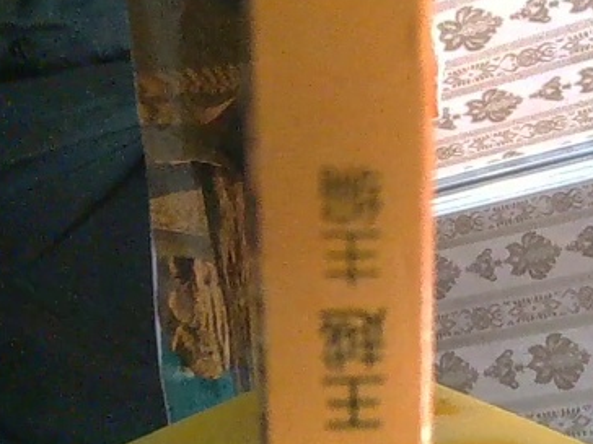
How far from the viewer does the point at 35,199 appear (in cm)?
31.5

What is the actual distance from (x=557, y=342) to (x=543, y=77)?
32.3 cm

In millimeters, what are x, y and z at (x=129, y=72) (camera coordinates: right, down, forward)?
(-97, -88, 372)

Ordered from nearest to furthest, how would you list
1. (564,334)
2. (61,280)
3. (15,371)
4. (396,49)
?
(396,49), (15,371), (61,280), (564,334)

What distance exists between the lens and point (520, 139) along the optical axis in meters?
0.826

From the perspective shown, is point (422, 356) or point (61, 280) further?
point (61, 280)

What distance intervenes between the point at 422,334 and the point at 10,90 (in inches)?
12.18

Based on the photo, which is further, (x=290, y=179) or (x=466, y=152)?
(x=466, y=152)

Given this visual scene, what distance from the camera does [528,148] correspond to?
0.846 metres

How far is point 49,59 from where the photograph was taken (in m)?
0.328

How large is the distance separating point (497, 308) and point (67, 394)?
0.650 meters

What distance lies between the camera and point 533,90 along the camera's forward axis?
73.8 centimetres

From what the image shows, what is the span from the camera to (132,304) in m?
0.312

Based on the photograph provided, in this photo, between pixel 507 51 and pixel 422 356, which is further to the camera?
pixel 507 51

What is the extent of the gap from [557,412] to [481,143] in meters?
0.347

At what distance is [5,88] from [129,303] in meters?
0.119

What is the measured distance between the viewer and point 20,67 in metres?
0.315

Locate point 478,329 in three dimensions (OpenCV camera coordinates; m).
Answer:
(0.235, 0.138, 0.817)

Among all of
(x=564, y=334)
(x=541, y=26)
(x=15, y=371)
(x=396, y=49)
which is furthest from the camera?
(x=564, y=334)

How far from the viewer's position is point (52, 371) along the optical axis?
27.5 centimetres

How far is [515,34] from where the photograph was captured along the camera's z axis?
0.658m

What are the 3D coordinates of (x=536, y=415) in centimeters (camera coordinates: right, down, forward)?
(28.3, 22.7, 74.4)

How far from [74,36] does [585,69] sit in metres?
0.588
